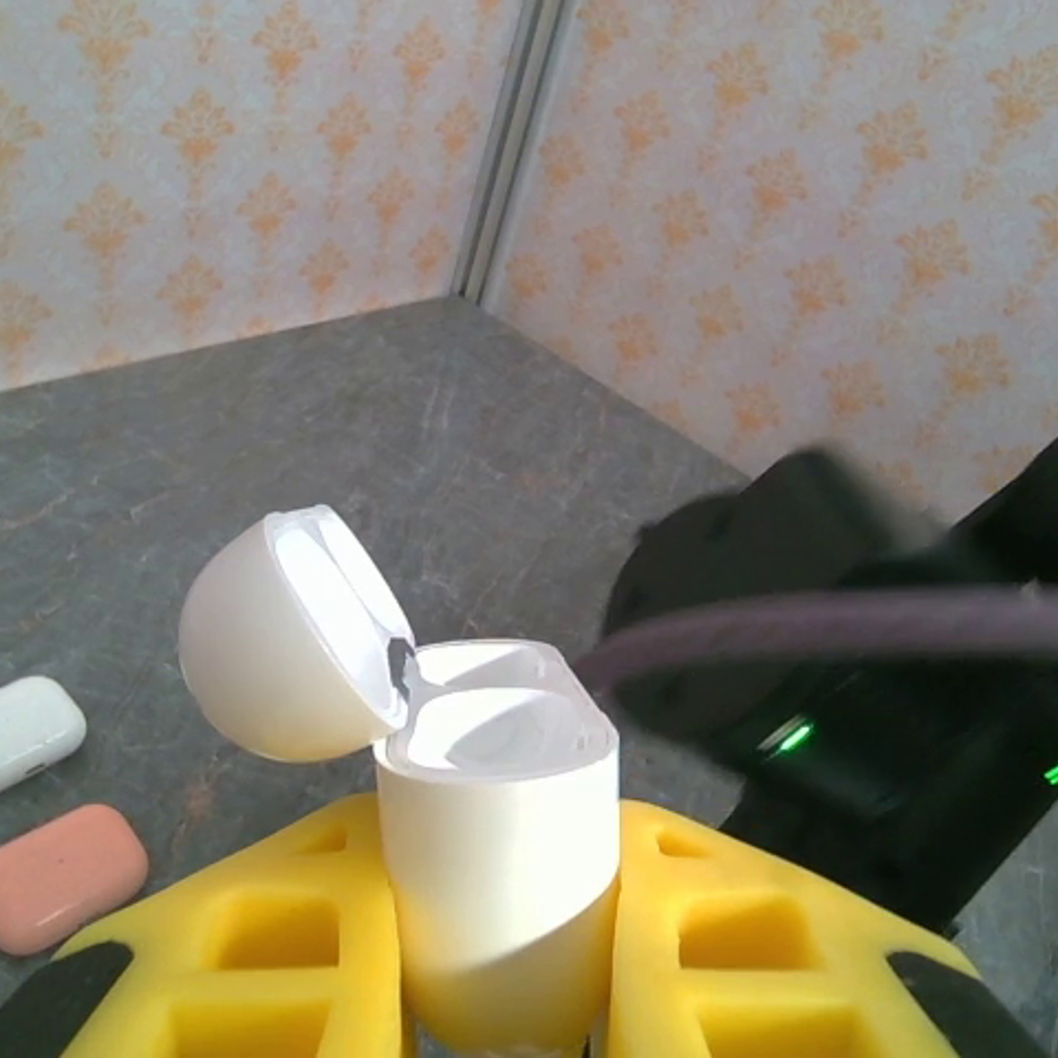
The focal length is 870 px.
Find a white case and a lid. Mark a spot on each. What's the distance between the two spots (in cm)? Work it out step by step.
White case: at (492, 816), depth ≈ 6.5 cm
Lid: at (289, 635), depth ≈ 6.5 cm
Offset across the image ≈ 2.0 cm
Depth offset = 6.5 - 6.5 = 0.0 cm
Straight-line distance = sqrt(offset across the image^2 + depth offset^2) = sqrt(2.0^2 + 0.0^2) = 2.0 cm
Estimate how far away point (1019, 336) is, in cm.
65.8
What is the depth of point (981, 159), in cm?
63.7
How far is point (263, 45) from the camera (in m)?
0.62
